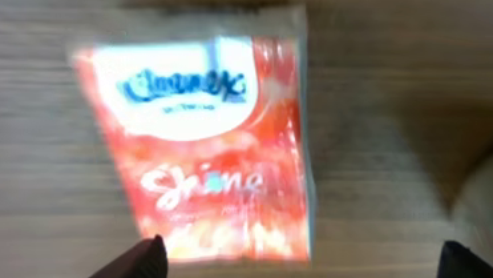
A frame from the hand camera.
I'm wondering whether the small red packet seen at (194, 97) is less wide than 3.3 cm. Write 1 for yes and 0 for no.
0
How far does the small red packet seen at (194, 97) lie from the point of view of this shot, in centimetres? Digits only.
10.3
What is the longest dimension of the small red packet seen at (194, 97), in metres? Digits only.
0.073
